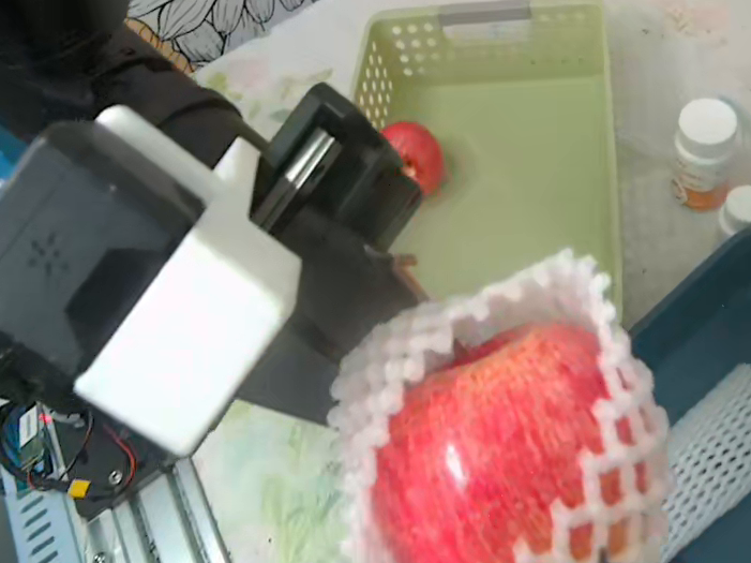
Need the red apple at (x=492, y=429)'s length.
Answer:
My estimate is 2.0 in.
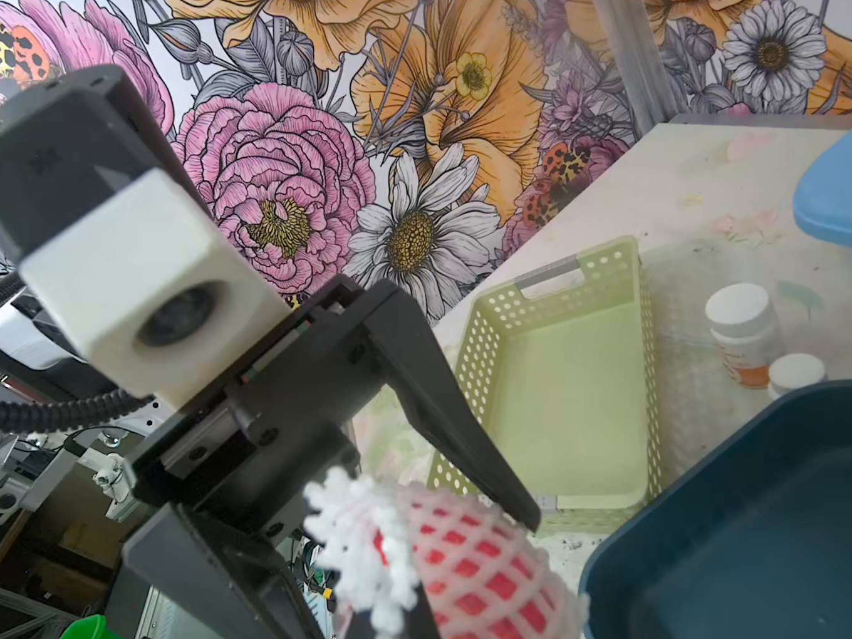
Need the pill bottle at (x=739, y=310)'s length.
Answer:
My estimate is 3.5 in.
